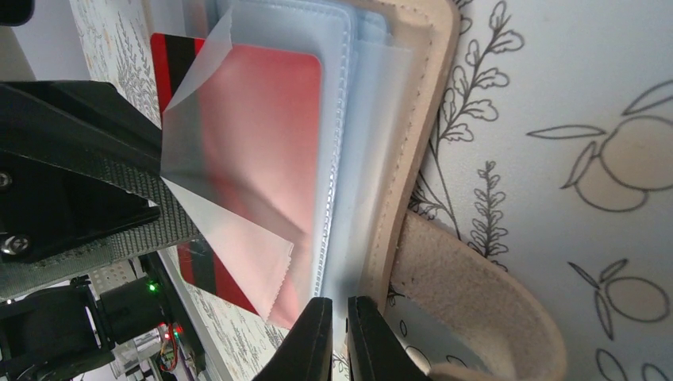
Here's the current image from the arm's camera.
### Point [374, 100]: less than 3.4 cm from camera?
no

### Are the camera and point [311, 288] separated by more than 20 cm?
no

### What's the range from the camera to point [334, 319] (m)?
From the lens, point [334, 319] is about 0.10 m away.

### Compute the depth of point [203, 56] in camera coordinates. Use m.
The distance from the camera to point [203, 56] is 0.09 m.

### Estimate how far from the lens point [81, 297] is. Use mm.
The distance between the lens and point [81, 297] is 351 mm.

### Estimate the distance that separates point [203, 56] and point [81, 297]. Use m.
Between point [203, 56] and point [81, 297], the distance is 0.38 m.

